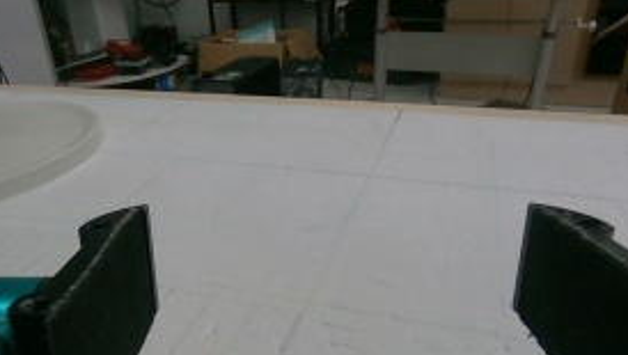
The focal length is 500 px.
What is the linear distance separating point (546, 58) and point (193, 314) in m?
1.857

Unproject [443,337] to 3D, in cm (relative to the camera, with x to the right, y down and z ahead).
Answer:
(4.7, 5.9, 18.2)

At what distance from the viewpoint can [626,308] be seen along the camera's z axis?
0.072 meters

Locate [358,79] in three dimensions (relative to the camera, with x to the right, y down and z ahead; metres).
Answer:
(0.232, -0.521, 2.728)

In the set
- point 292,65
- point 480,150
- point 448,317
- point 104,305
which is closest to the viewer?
point 104,305

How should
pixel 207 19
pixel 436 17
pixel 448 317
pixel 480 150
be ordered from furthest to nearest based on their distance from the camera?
pixel 207 19 > pixel 436 17 > pixel 480 150 > pixel 448 317

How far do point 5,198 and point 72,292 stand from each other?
278 mm

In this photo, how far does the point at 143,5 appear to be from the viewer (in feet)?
10.979

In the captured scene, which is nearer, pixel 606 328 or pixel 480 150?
pixel 606 328

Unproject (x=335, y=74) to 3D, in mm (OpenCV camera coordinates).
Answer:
(110, -549, 2735)

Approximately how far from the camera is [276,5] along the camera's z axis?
313.4 centimetres

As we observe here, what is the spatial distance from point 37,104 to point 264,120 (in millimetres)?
209

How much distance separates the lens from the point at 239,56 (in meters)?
2.539

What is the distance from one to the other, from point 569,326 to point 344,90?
250.8 centimetres

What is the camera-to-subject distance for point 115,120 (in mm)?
427

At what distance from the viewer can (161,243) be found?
245mm

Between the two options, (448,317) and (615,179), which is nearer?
(448,317)

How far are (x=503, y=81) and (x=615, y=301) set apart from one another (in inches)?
97.85

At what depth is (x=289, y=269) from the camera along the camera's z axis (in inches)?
8.75

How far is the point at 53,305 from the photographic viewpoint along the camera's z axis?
0.202 ft

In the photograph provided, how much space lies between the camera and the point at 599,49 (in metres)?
2.152

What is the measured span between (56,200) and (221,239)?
12.0cm

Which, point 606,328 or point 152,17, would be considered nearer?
point 606,328
